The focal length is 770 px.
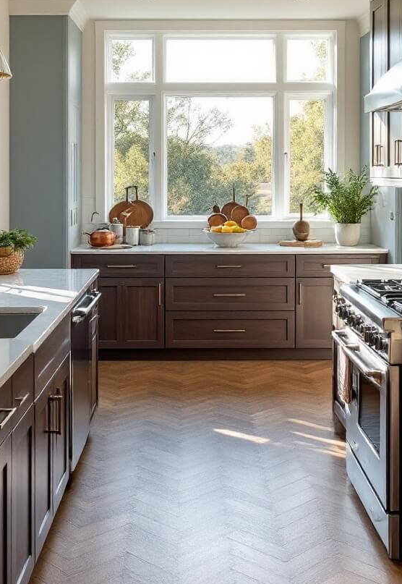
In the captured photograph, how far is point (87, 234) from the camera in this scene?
21.0ft

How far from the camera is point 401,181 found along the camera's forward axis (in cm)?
416

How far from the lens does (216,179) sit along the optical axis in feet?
21.6

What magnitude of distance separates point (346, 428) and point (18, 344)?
1973mm

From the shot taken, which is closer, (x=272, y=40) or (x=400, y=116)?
(x=400, y=116)

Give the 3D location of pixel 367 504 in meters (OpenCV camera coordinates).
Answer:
(0.69, 0.87, 3.36)

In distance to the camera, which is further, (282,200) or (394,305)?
(282,200)

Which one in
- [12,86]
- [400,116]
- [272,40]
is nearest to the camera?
[400,116]

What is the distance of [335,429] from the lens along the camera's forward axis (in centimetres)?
452

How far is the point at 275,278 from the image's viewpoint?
5.95 meters

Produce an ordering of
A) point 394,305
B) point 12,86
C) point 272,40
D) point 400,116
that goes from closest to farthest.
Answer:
point 394,305, point 400,116, point 12,86, point 272,40

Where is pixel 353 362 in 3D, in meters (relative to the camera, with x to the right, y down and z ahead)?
(0.69, 0.31, 3.60)

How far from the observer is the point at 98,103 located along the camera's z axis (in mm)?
6369

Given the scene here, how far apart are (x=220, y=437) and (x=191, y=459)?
37 cm

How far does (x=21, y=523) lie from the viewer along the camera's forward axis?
254cm

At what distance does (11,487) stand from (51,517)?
79 cm

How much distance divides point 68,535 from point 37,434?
0.64 meters

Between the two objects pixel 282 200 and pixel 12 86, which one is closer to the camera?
pixel 12 86

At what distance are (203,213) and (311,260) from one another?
116cm

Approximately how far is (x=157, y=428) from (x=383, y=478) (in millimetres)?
1705

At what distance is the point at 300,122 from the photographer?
258 inches

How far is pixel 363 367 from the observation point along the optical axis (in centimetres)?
329

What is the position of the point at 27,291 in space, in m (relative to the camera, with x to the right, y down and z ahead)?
(-0.82, -0.01, 3.64)
